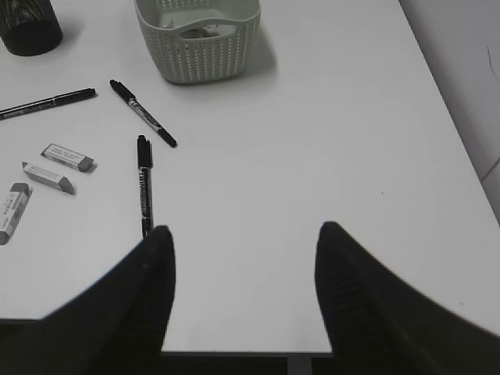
Prompt: Q: in the gripper frame, how should the end effector translate to align with the basket @ 235,47, in centimetres? Use signs: + is right and down.
Response: (-0.7, -1.8)

Prompt: How far should the end effector advance along its axis to be level with the erasers @ 67,156, in centimetres?
Response: 29.7

Prompt: Measured only along the gripper's pointing direction, how far away from the fingertips is the basket @ 235,47, in centimetres?
Response: 39.8

Prompt: State the lateral offset of the erasers @ 67,156 with respect to the gripper tips. (in centimetres) Positive means right.
Response: -19.1

